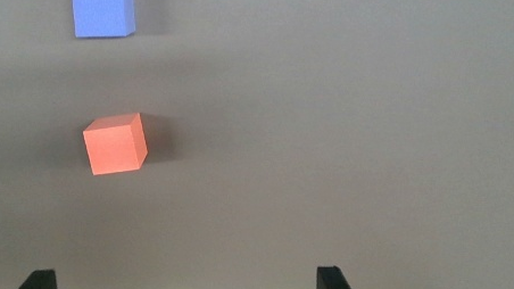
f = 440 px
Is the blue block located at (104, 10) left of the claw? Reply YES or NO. YES
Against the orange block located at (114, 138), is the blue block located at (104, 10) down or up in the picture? Up
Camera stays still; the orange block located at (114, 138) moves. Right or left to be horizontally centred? Right
